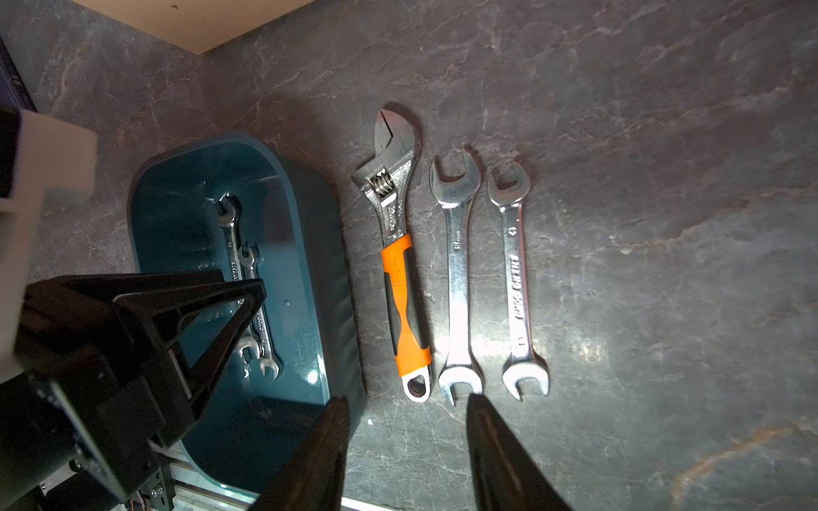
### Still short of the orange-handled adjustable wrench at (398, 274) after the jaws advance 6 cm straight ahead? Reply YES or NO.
YES.

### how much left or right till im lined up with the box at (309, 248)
Left 6.0 cm.

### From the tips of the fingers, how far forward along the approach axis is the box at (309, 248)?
9.7 cm.

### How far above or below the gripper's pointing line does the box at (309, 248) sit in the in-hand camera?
Up 1.1 cm.

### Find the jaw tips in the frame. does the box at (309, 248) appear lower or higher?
Higher.

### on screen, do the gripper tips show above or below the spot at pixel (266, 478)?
Above.

